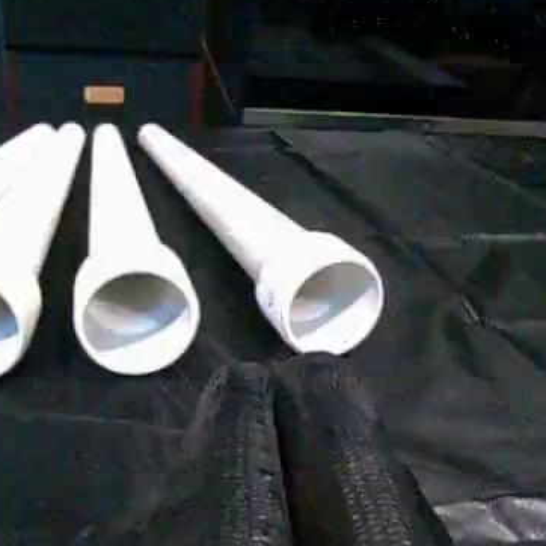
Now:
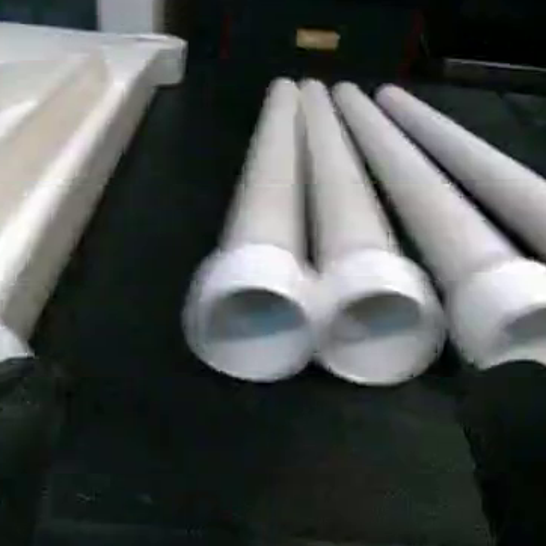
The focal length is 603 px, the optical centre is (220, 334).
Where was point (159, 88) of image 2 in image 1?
out of view
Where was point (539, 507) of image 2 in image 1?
on the gripper
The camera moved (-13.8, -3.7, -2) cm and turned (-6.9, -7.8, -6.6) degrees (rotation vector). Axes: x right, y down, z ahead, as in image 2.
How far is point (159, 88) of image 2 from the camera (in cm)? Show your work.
Match in image 1: out of view, so can't triangulate
Depth by eye ≈ 63.2 cm
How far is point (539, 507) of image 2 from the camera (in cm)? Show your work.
Match in image 1: it moves with the camera, so can't triangulate
Depth by eye ≈ 7.5 cm
